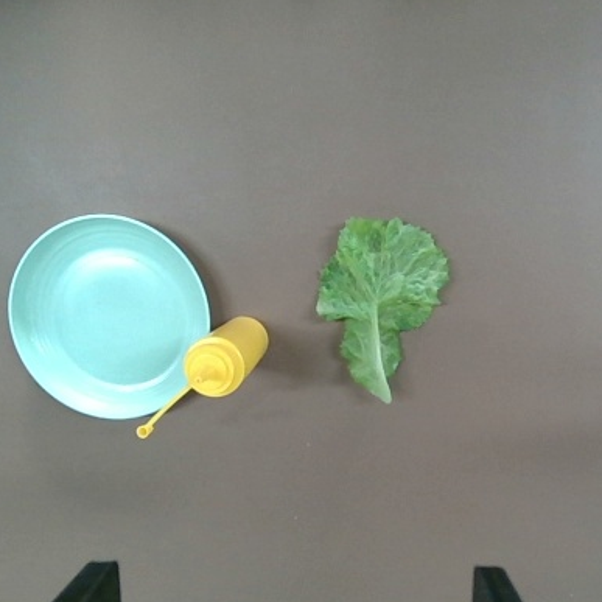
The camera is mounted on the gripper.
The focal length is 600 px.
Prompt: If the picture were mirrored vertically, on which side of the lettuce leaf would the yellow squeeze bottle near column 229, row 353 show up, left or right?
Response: Left

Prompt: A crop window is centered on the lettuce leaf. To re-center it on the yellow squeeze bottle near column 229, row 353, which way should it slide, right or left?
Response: Left

